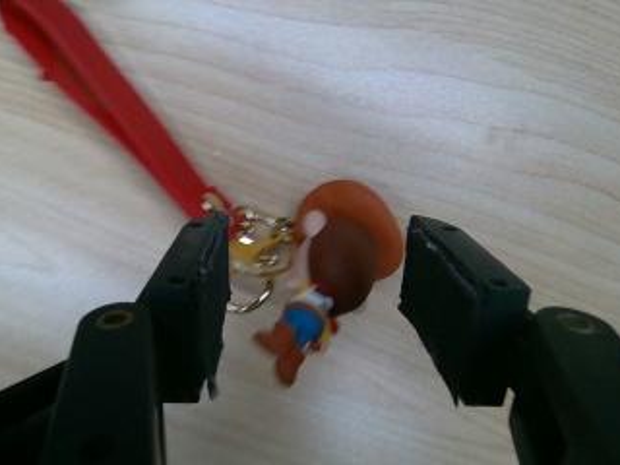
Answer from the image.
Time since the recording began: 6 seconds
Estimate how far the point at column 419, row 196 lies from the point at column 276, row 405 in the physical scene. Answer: Approximately 3.9 inches.
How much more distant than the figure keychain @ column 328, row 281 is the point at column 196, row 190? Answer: Approximately 1.4 inches.
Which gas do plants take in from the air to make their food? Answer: Carbon dioxide
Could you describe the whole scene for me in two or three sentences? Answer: Two black gripper fingers reach in from the bottom corners, on either side of a little figure with brown hair, an orange-brown hat and blue trousers. Gold-coloured metal rings and a red strap lead away from it toward the upper left. The surface underneath is pale with a wood grain, and the picture is a little blurry.
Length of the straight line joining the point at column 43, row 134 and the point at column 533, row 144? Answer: Approximately 7.4 inches.
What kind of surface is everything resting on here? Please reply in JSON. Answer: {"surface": "light wood-grain surface"}
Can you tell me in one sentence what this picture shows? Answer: A small figure keychain with a red strap lies on a pale wood-grain surface between two black gripper fingers.
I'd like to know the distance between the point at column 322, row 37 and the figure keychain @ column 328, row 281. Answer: Approximately 3.8 inches.
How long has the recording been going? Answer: 6 seconds
